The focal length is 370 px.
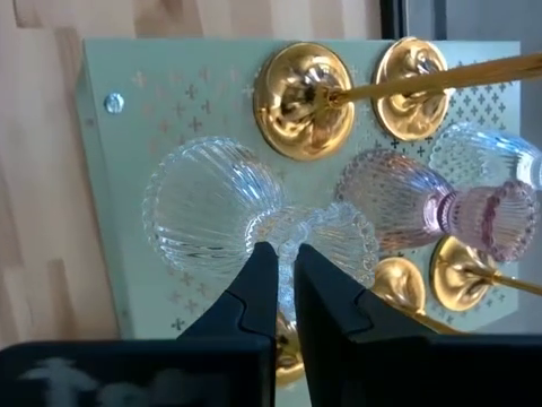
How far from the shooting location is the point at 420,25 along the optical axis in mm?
436

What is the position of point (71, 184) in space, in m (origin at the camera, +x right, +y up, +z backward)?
(-0.162, 0.015, -0.291)

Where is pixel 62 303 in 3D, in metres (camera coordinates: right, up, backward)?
(-0.165, -0.079, -0.283)

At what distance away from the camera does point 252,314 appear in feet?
0.214

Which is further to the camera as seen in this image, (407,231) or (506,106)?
(506,106)

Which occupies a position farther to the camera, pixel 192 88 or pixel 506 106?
pixel 506 106

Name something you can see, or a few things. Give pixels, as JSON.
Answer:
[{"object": "clear glass holder", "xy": [207, 209]}]

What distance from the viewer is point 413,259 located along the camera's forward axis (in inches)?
10.85

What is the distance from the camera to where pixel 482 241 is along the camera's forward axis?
0.177 meters

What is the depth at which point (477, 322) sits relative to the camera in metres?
0.317

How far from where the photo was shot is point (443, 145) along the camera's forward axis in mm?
273

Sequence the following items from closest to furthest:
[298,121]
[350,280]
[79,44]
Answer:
1. [350,280]
2. [298,121]
3. [79,44]

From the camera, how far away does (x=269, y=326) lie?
62 millimetres

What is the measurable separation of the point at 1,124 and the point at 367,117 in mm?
271

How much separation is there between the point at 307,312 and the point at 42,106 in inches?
11.54

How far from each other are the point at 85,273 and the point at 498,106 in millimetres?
356

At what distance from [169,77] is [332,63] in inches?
3.56

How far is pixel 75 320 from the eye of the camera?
0.943ft
